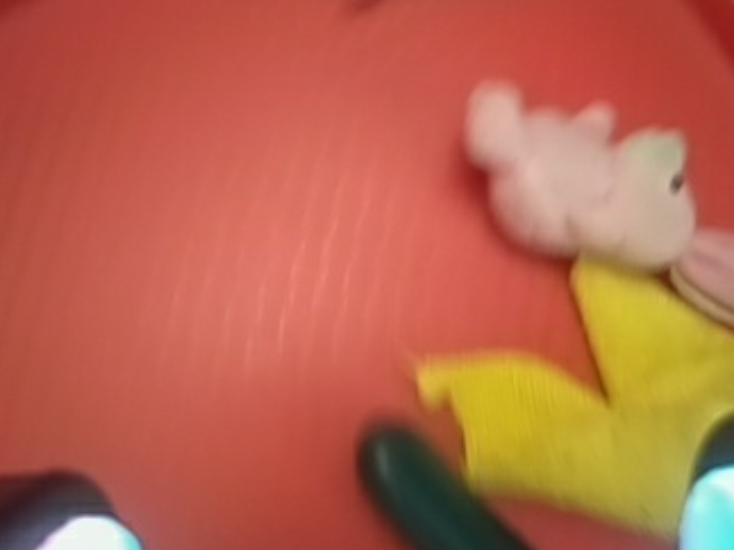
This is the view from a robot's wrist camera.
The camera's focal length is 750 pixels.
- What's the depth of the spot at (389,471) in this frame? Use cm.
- Roughly 21 centimeters.
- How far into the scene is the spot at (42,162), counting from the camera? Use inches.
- Roughly 9 inches.
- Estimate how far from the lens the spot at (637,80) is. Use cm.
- Roughly 25 centimeters.
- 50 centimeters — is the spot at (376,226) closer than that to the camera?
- Yes.
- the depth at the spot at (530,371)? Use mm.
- Roughly 230 millimeters.
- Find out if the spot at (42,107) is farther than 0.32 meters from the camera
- No.
